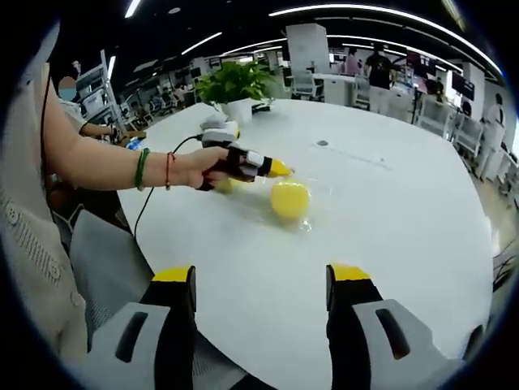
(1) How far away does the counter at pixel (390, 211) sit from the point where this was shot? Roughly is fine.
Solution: The camera is 0.30m from the counter at pixel (390, 211).
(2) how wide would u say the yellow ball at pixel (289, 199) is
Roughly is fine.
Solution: Maybe 0.07m.
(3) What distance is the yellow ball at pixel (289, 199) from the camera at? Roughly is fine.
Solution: It's 0.31m away.
